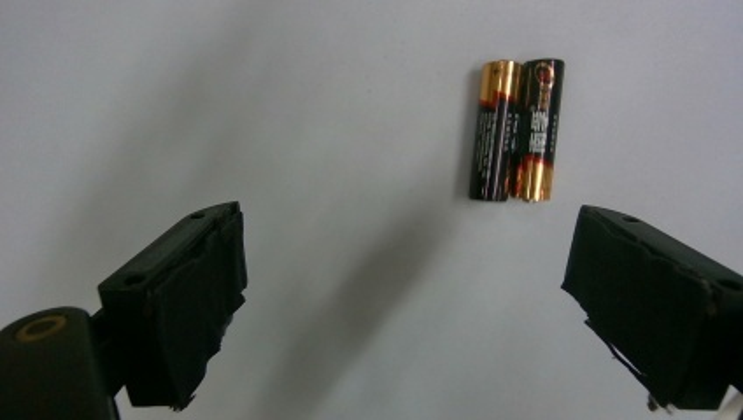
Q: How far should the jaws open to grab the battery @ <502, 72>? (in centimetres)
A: Roughly 1.3 centimetres.
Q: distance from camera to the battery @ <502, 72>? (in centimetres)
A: 13.2 centimetres or so.
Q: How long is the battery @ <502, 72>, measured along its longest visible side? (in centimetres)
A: Estimated 5.0 centimetres.
